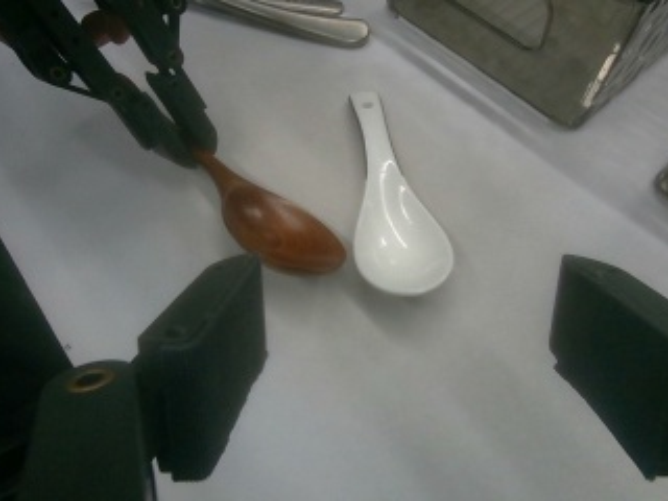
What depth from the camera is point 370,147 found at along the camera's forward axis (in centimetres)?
22.8

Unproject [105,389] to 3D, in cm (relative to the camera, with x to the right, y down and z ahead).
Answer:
(-3.1, 1.9, 6.4)

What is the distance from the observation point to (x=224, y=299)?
79mm

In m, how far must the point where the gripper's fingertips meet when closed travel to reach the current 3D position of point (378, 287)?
0.073

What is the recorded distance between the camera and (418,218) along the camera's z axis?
0.207 metres

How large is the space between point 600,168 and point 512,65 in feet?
0.235

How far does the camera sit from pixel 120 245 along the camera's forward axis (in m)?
0.230

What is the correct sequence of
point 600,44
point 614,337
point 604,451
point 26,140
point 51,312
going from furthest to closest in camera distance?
point 26,140
point 51,312
point 600,44
point 604,451
point 614,337

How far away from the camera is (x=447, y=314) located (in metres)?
0.199

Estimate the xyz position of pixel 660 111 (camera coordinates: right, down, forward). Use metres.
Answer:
(0.182, -0.077, 0.239)

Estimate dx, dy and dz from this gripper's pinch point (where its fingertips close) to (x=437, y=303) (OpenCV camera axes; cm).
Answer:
(3.0, 1.7, 9.0)

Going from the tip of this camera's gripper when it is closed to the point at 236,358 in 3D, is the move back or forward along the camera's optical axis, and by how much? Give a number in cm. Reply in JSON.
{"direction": "back", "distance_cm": 2.9}

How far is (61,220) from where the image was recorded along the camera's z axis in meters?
0.240

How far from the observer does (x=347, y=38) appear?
27.9 cm

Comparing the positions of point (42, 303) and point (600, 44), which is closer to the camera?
point (600, 44)

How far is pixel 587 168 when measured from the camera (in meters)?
0.226

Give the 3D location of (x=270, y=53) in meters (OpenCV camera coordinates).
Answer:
(-0.039, -0.122, 0.284)

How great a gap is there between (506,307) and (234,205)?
5.12 inches

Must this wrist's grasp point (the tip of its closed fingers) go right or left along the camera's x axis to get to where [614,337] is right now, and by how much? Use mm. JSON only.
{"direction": "right", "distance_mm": 32}

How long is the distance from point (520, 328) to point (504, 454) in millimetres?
52

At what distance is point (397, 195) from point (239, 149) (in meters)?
0.094

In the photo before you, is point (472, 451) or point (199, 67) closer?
point (472, 451)

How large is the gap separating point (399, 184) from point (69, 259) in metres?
0.164

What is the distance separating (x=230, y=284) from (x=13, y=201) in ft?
0.735

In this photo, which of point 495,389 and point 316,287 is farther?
point 316,287

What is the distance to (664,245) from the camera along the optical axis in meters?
0.203

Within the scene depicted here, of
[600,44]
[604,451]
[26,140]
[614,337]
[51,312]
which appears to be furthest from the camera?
[26,140]
